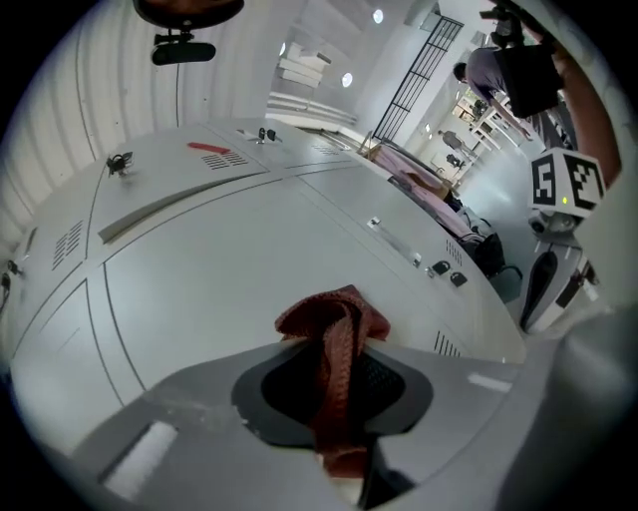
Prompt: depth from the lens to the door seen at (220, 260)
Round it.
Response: 0.12 m or so.

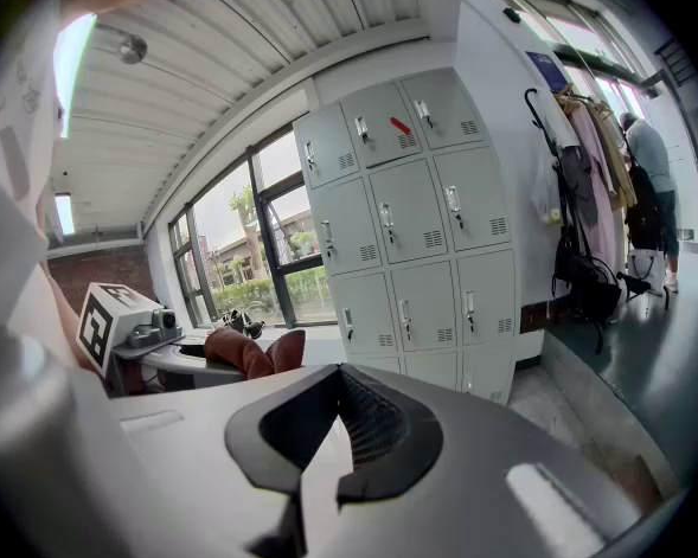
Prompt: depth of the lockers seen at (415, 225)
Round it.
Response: 0.73 m or so.

